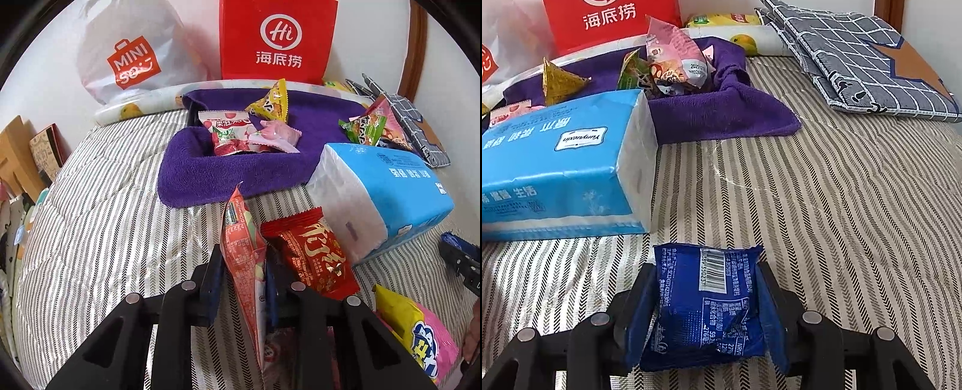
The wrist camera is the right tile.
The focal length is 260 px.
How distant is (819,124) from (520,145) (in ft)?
0.77

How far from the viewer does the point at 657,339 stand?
0.284 ft

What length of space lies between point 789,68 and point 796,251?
0.29 m

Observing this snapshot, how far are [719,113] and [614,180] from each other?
0.358ft

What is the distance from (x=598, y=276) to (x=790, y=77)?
30.7 centimetres

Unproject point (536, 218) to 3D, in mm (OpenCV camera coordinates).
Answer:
(-107, 13, 120)

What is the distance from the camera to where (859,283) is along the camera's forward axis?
4.62 inches

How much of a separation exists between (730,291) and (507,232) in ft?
0.50

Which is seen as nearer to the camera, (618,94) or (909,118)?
(618,94)

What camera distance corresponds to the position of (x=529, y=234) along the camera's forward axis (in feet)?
0.44

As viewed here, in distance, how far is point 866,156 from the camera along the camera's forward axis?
18.9 centimetres

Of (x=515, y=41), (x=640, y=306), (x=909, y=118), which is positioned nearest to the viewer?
(x=640, y=306)

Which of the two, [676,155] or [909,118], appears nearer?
[676,155]

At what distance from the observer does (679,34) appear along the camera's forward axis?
7.83 inches

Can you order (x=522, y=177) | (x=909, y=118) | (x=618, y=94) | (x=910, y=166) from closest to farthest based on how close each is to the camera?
(x=522, y=177) → (x=618, y=94) → (x=910, y=166) → (x=909, y=118)

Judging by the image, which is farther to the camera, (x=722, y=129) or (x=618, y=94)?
(x=722, y=129)

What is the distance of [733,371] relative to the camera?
0.306 feet

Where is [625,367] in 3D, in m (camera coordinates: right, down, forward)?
(-0.026, 0.048, 0.057)

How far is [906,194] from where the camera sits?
0.16m

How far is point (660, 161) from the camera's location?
19.0cm

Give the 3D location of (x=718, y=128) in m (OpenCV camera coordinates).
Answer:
(-0.002, -0.052, 0.198)

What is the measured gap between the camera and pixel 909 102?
8.79 inches

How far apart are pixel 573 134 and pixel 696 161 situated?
0.303 feet
